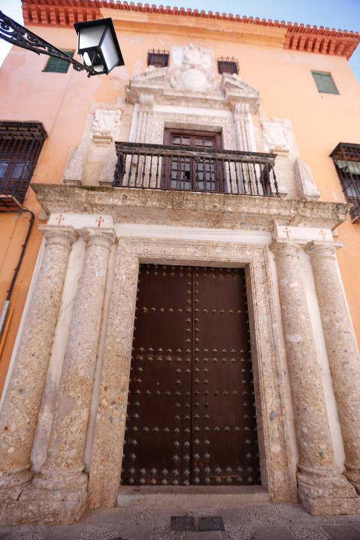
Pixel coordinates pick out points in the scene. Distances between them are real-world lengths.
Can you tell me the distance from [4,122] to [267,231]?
4.82m

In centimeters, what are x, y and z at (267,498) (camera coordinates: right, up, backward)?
(89, -230, -237)

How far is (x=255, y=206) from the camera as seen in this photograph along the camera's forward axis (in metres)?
3.16

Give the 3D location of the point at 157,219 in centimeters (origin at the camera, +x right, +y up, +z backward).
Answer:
(-32, 71, -334)

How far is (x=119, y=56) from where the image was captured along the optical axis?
7.04 feet

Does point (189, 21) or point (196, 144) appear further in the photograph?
point (189, 21)

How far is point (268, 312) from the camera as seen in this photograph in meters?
3.02

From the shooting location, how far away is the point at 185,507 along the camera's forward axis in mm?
2205

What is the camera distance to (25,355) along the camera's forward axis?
2.54 meters

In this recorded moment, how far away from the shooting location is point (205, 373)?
2977mm

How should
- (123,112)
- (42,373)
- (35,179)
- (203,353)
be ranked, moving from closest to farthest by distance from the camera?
(42,373) → (203,353) → (35,179) → (123,112)

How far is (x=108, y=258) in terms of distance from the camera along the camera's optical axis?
3170 mm

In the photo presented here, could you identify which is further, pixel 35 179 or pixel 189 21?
pixel 189 21

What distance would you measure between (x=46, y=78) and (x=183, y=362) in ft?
20.7

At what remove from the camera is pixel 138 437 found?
2.70 meters

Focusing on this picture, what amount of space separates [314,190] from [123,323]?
3537 millimetres

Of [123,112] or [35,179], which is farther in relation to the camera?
[123,112]

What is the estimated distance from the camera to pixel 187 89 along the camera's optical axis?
193 inches

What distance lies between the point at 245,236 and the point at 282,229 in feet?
1.68

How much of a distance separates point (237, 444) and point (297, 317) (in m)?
1.64

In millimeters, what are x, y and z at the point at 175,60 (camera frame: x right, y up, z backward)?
(-104, 4837, -5441)

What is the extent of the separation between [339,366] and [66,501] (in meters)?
3.05

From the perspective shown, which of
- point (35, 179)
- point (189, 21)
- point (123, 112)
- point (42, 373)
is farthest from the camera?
point (189, 21)
